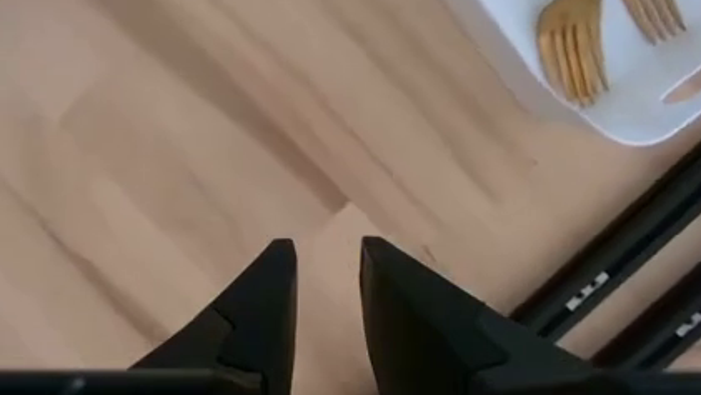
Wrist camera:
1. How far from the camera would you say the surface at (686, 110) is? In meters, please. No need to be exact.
Approximately 0.25 m
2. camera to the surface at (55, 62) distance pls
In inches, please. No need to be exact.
Approximately 11 in
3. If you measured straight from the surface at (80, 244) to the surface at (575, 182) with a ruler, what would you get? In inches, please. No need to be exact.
Approximately 11 in
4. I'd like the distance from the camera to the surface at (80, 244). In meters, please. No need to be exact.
Approximately 0.30 m
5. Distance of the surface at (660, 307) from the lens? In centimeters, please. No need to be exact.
Approximately 34 cm
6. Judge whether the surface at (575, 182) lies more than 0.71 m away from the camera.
No
